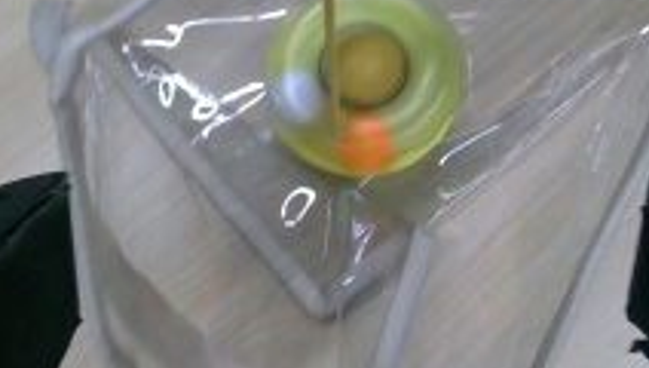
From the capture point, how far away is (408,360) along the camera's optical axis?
0.320 m

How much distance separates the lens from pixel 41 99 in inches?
13.44

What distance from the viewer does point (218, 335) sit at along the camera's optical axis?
32.3 cm

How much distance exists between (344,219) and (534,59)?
12.7 centimetres

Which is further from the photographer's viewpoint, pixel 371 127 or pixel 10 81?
pixel 10 81

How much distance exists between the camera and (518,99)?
0.339m

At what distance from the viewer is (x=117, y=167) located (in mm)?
336

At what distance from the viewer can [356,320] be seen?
0.323 m

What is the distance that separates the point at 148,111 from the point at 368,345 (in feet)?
0.525

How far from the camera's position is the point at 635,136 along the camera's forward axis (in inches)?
13.18

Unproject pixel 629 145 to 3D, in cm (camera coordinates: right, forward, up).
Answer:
(15.0, 33.4, 1.9)

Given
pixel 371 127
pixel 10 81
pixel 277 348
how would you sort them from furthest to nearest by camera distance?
pixel 10 81 > pixel 277 348 > pixel 371 127

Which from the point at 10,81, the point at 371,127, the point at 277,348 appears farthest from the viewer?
the point at 10,81

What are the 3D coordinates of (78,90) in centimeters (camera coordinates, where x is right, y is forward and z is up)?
(-12.9, 34.2, 4.9)

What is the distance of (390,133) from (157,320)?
0.476 ft

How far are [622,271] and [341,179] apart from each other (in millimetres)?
142

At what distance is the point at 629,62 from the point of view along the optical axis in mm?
341

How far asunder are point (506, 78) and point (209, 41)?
153 millimetres

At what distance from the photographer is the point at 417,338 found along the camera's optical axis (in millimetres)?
322

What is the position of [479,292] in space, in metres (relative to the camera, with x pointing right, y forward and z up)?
(0.074, 0.324, -0.052)

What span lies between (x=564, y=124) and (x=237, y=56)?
6.64 inches

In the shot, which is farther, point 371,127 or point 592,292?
point 592,292
